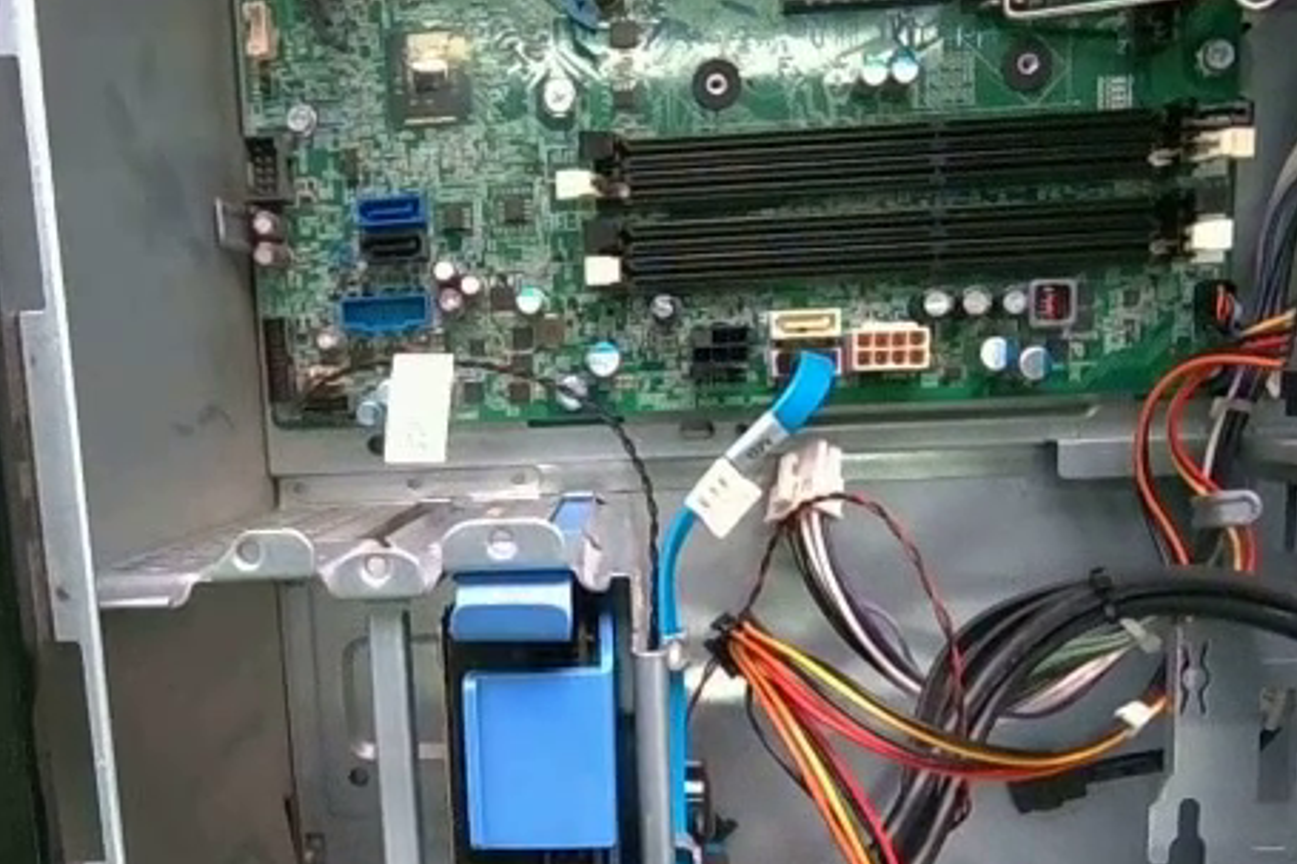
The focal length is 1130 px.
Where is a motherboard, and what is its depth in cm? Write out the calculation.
Position in the image: (625, 135)
Edge pixels: (249, 144), (1244, 144)
Span in pixels = 1244 − 249 = 995 px
Actual span ≈ 23.3 cm
Distance = focal length × actual span / span in pixels = 1130 × 23.3 / 995 = 26.5 cm
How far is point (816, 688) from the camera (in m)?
0.250
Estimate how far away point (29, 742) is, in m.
0.150
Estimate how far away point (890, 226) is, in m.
0.273
